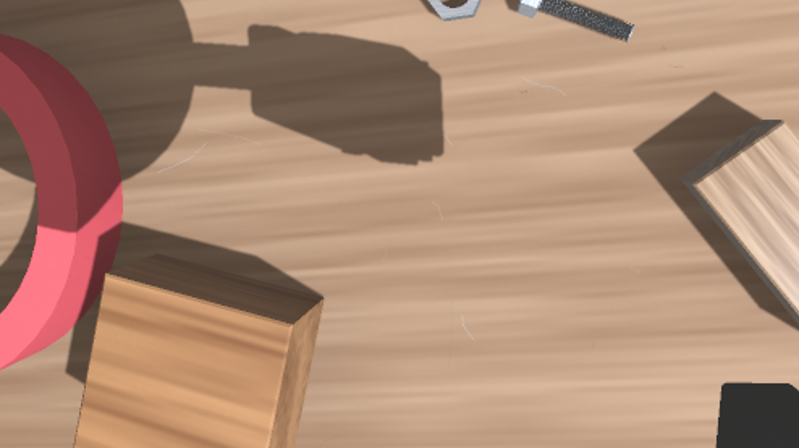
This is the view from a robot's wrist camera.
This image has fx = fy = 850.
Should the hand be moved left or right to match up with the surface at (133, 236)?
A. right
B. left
B. left
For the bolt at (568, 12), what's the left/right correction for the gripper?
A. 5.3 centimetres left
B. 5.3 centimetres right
B. 5.3 centimetres right
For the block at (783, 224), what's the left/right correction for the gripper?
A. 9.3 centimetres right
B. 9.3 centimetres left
A. 9.3 centimetres right
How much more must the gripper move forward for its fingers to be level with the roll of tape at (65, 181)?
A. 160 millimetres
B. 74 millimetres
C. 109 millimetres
C. 109 millimetres
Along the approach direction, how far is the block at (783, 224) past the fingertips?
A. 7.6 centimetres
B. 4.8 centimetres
A. 7.6 centimetres
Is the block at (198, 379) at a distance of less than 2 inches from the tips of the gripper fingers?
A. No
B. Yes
A. No
